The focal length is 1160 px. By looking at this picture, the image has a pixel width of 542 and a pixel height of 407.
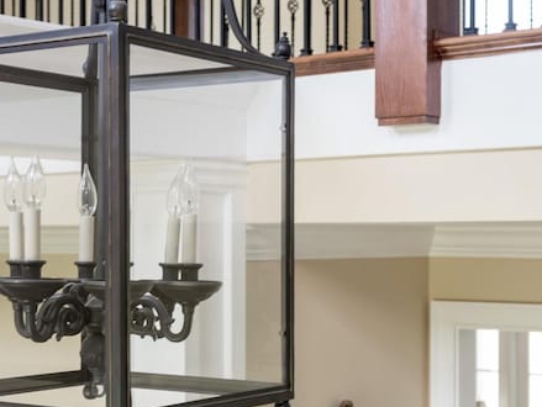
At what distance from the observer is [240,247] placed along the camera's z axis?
1.65m

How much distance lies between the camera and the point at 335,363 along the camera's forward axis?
4.71m

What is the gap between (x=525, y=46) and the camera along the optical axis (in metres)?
2.98

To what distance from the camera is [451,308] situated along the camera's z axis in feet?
17.2

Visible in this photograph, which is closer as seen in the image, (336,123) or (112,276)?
(112,276)

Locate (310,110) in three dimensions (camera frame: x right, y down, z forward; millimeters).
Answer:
(115, -270, 3387)

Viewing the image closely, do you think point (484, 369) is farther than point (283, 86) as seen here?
Yes

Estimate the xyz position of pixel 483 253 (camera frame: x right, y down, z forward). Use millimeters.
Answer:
(944, 222, 5171)

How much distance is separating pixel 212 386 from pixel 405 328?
11.9 feet

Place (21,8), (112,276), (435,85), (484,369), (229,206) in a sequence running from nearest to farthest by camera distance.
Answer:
(112,276)
(229,206)
(435,85)
(21,8)
(484,369)

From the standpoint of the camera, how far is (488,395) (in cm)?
882

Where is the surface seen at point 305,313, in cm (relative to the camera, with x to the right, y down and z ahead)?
(13, 43, 451)

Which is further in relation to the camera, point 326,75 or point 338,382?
point 338,382

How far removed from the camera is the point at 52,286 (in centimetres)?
149

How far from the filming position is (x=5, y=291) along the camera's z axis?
1516 mm

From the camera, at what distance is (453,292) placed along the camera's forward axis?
527cm

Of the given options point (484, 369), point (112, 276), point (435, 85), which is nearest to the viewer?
point (112, 276)

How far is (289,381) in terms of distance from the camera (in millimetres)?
1743

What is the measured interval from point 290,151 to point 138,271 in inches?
16.6

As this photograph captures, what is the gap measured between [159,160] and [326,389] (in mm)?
3301

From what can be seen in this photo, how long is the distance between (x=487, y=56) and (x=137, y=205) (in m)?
1.79

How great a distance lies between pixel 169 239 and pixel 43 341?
0.69ft

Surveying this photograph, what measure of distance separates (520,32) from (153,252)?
5.64 ft
